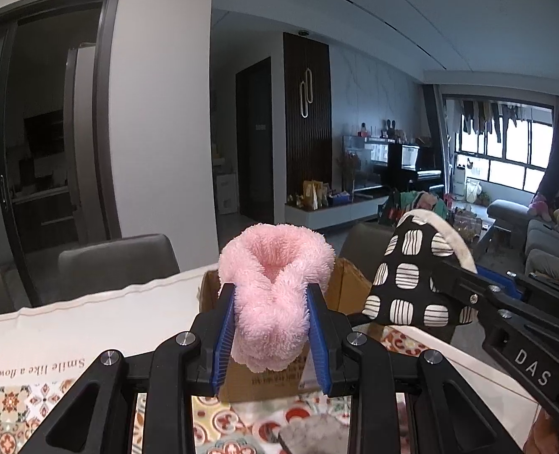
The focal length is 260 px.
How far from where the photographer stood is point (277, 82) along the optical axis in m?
2.52

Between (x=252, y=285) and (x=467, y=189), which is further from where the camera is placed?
(x=467, y=189)

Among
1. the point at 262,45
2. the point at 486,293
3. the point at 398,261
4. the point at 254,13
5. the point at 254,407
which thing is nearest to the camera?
the point at 486,293

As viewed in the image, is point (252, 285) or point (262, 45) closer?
point (252, 285)

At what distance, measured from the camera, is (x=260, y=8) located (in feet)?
5.82

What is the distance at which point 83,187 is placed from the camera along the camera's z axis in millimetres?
1212

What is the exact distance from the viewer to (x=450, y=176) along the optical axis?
171.54 inches

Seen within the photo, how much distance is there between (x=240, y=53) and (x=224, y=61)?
346 mm

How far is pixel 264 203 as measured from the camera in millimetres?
3289

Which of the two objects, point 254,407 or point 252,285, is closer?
point 252,285

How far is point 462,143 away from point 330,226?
3951 mm

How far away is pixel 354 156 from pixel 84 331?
3123 mm

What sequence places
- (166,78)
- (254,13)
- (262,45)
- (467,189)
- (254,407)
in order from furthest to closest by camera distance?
(467,189) → (262,45) → (254,13) → (166,78) → (254,407)

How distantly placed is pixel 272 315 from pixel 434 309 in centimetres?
10.6

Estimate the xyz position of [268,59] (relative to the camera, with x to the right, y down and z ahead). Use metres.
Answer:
(-0.111, -1.940, 2.552)

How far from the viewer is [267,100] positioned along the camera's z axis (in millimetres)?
2787

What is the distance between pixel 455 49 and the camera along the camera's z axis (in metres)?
2.30

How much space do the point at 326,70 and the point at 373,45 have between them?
916mm

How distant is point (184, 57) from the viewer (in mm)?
1175

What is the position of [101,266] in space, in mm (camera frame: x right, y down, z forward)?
(-486, 111, 583)

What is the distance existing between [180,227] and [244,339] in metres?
1.48

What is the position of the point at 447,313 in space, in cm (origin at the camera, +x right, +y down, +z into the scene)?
(10.4, 5.3, 12.9)

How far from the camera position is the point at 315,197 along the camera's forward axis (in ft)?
8.46
